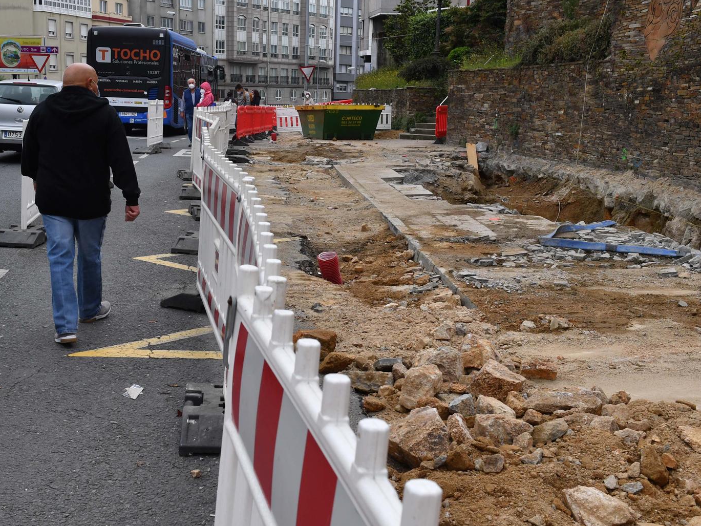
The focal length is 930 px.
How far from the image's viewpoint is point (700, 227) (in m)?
12.7

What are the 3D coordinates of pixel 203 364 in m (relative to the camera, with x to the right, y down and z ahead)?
(-0.97, 0.67, 6.04)

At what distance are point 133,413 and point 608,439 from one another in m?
2.50

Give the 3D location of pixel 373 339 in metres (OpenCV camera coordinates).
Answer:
(0.16, 0.53, 6.50)

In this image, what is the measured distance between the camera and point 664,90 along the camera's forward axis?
1496 cm

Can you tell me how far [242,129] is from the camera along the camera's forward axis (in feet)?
99.9

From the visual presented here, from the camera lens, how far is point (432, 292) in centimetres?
839

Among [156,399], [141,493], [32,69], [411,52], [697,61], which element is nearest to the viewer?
[141,493]

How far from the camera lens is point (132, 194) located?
22.1 ft

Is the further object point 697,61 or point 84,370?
point 697,61

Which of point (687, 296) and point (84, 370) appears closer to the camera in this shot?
point (84, 370)

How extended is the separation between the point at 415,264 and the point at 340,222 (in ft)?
10.9

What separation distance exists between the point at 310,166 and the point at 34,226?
10.9 metres

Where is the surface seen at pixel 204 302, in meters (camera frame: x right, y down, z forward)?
(-1.13, 0.30, 7.08)

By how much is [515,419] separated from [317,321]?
2570 millimetres

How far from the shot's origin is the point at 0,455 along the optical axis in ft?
14.5

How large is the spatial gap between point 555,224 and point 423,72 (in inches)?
1034

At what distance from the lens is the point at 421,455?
434cm

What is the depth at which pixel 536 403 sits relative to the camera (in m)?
4.99

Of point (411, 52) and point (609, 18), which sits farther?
point (411, 52)

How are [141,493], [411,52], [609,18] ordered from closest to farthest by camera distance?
[141,493], [609,18], [411,52]

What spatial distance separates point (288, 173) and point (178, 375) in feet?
45.6

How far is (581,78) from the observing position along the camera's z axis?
60.7 feet
